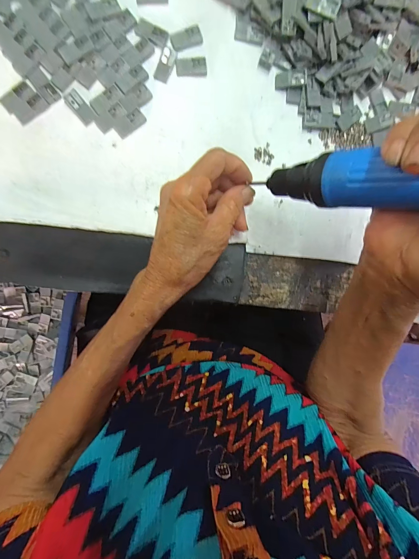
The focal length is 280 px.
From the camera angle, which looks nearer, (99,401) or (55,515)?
(55,515)

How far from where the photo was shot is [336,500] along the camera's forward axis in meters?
0.186

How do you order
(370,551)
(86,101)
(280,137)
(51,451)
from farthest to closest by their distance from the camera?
(280,137)
(86,101)
(51,451)
(370,551)

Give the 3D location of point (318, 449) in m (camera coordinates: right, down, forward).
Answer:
(0.086, 0.134, 0.224)

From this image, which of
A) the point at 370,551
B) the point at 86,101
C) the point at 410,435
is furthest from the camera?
the point at 410,435

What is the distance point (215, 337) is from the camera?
1.224 feet

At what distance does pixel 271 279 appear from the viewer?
28.5cm

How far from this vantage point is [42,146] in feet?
0.804

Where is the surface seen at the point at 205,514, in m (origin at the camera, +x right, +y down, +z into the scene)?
(-0.002, 0.152, 0.183)

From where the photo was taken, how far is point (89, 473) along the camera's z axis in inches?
7.49

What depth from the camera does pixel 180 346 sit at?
0.341m

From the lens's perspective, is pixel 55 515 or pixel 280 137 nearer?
pixel 55 515

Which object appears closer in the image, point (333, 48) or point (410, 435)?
point (333, 48)

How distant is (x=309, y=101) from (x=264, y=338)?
10.75 inches

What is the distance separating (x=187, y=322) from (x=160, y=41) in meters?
0.295

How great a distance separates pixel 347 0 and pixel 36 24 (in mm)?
265

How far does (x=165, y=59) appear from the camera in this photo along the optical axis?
255 mm

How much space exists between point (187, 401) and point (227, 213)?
0.570ft

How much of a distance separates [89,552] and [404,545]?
187 mm

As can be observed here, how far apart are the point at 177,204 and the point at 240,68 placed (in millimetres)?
174

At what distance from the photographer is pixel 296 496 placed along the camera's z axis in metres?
0.196

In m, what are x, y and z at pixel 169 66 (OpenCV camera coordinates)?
(-0.036, -0.192, 0.256)

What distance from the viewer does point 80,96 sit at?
0.244 m
